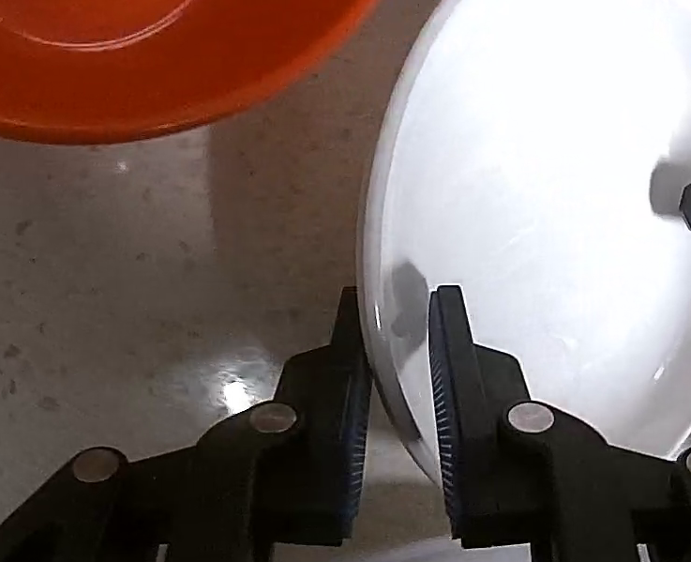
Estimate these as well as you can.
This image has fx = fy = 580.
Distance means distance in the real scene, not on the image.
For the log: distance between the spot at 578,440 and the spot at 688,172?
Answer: About 0.128 m
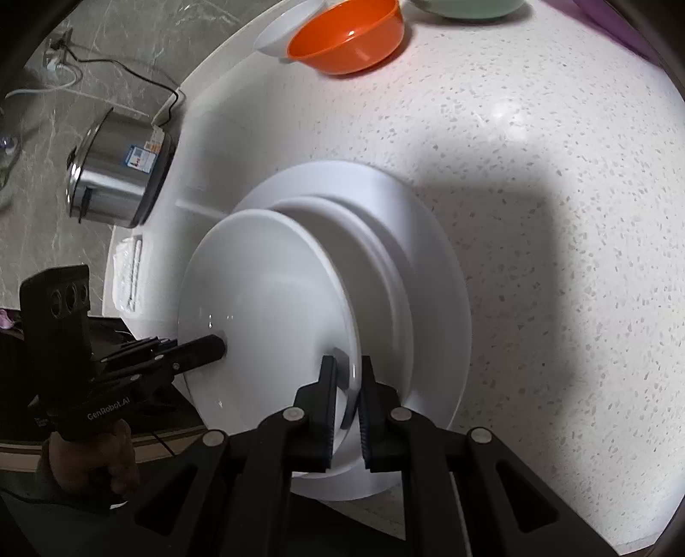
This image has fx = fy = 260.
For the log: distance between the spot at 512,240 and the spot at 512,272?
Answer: About 0.017 m
